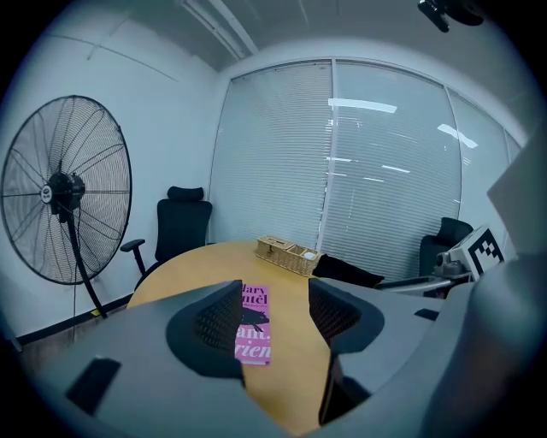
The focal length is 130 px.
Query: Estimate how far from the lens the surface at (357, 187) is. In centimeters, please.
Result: 73.0 cm
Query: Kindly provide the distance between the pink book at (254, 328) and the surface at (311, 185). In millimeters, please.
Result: 817 mm
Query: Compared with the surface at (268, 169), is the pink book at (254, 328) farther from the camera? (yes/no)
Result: No
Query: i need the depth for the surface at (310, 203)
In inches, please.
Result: 33.6 in
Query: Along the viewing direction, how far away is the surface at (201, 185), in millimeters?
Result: 1137 mm
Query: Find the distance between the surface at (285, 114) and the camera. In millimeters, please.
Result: 830 mm
